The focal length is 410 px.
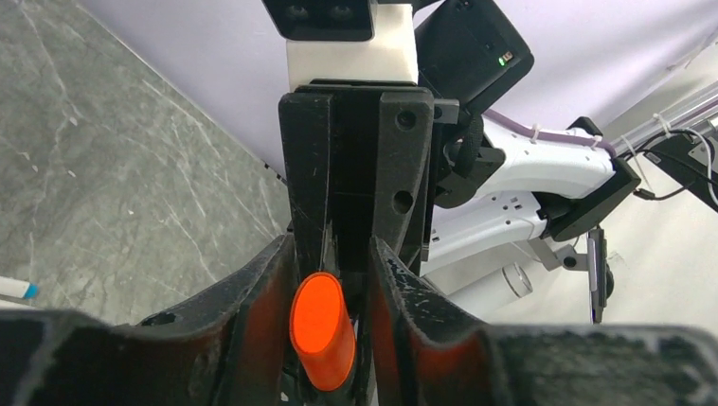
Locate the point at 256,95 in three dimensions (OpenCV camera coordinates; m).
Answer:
(-0.175, -0.183, 0.686)

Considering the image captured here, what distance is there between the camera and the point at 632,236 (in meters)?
1.098

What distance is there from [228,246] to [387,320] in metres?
0.465

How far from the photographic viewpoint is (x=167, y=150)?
531mm

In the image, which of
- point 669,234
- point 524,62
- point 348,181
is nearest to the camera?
point 348,181

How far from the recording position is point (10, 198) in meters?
0.345

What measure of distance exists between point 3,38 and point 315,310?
529 mm

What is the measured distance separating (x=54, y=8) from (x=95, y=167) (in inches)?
10.11

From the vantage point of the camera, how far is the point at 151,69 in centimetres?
60.0

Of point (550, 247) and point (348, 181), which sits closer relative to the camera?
point (348, 181)

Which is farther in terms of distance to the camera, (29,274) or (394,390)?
(29,274)

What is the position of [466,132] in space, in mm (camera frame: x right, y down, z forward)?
(74, -49, 284)

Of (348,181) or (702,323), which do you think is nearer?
(348,181)

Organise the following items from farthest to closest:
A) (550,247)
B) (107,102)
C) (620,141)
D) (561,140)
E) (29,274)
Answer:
(550,247)
(620,141)
(107,102)
(561,140)
(29,274)

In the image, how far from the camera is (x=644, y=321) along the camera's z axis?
1.261 m

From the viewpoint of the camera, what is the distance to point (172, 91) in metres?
0.612

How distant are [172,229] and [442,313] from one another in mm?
451

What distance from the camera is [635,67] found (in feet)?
2.186

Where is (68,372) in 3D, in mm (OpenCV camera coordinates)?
(-27, 16, 38)

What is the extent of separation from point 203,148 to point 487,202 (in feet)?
1.326

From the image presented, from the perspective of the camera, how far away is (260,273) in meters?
0.106

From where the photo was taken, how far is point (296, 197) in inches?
6.72

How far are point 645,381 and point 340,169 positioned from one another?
0.156m
